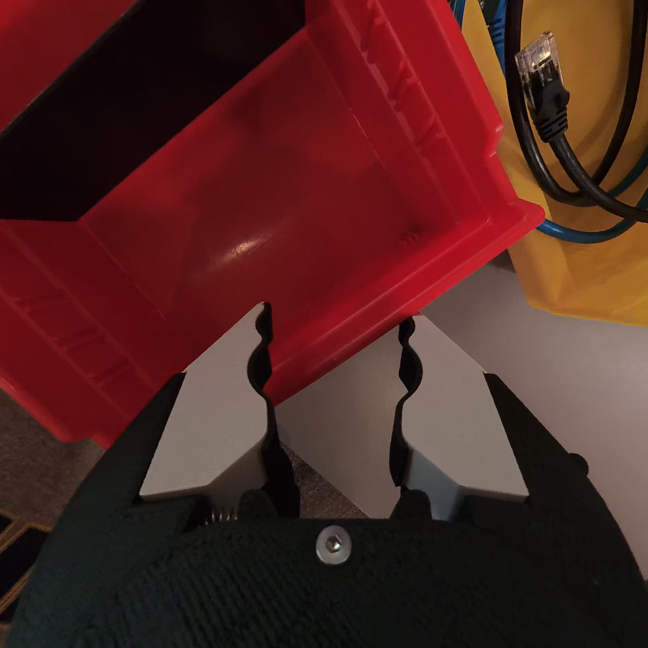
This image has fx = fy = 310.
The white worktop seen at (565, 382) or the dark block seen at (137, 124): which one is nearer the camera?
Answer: The dark block is nearer the lens.
